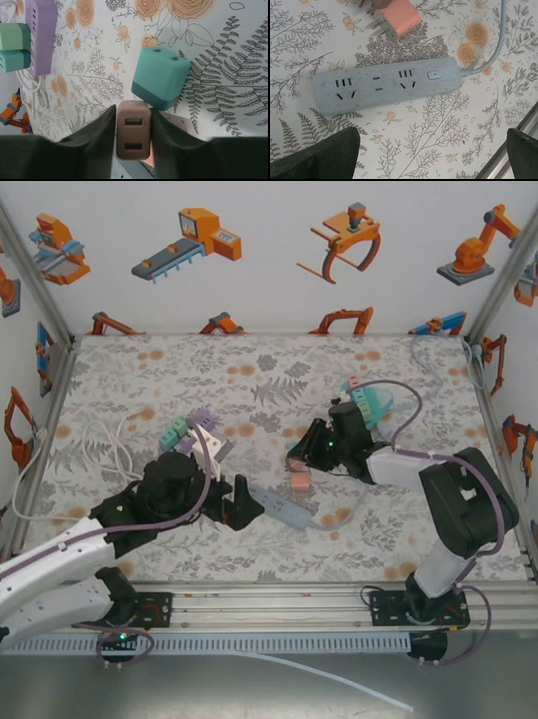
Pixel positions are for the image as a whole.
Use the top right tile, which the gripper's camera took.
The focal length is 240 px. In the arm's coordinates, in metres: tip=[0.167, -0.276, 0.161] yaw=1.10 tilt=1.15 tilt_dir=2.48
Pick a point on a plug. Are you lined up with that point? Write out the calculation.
Plug: at (397, 18)
Spot straight below the gripper: (382, 146)
Gap right in the picture ~ 0.002 m
Gap up in the picture ~ 0.152 m
Picture right, in the arm's axes = (cos(yaw), sin(yaw)) = (cos(1.10), sin(1.10)) = (0.454, 0.891)
Picture up, in the arm's axes = (-sin(yaw), cos(yaw)) = (-0.891, 0.454)
Move = gap right * picture right + gap up * picture up = 0.002 * (0.454, 0.891) + 0.152 * (-0.891, 0.454) = (-0.135, 0.071) m
Target = tip + move = (0.167, -0.276) + (-0.135, 0.071) = (0.032, -0.205) m
Length of the move = sqrt((-0.135)**2 + 0.071**2) = 0.153 m
Lined up (within 0.02 m)? 0.153 >= 0.02, so no
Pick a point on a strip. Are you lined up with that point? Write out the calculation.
Strip: at (386, 84)
Spot straight below the gripper: (382, 146)
Gap right in the picture ~ -0.005 m
Gap up in the picture ~ 0.066 m
Picture right, in the arm's axes = (cos(yaw), sin(yaw)) = (cos(1.10), sin(1.10)) = (0.454, 0.891)
Picture up, in the arm's axes = (-sin(yaw), cos(yaw)) = (-0.891, 0.454)
Move = gap right * picture right + gap up * picture up = -0.005 * (0.454, 0.891) + 0.066 * (-0.891, 0.454) = (-0.061, 0.026) m
Target = tip + move = (0.167, -0.276) + (-0.061, 0.026) = (0.106, -0.250) m
Length of the move = sqrt((-0.061)**2 + 0.026**2) = 0.066 m
Lined up (within 0.02 m)? 0.066 >= 0.02, so no
